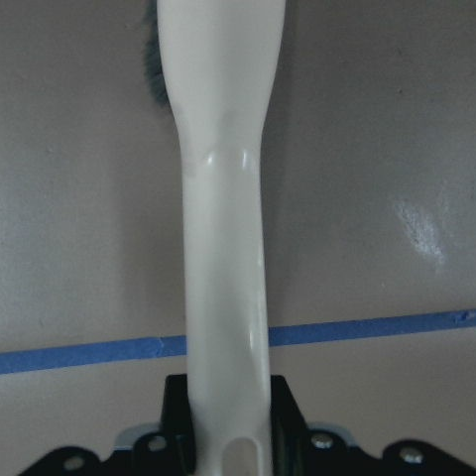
Input: Work out how far the gripper fingertips are from the brush handle near <218, 44>. (in centimeters)
Output: Around 11.6 cm.
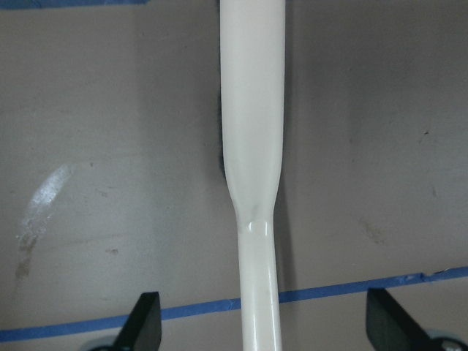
Input: Work out how far the gripper fingertips are from the brush handle near <252, 23>. (in centimeters)
Output: Around 15.2 cm.
